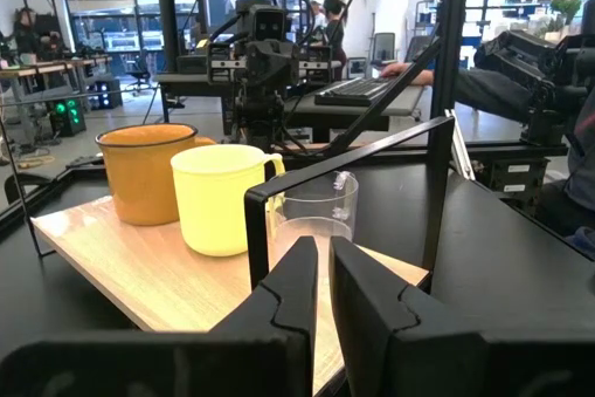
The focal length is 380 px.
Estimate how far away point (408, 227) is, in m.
0.51
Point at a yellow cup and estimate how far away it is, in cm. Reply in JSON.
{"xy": [206, 213], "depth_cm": 34.1}
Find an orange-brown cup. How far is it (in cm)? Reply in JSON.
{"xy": [140, 146], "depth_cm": 39.7}
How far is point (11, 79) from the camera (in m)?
4.13
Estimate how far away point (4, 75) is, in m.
3.90
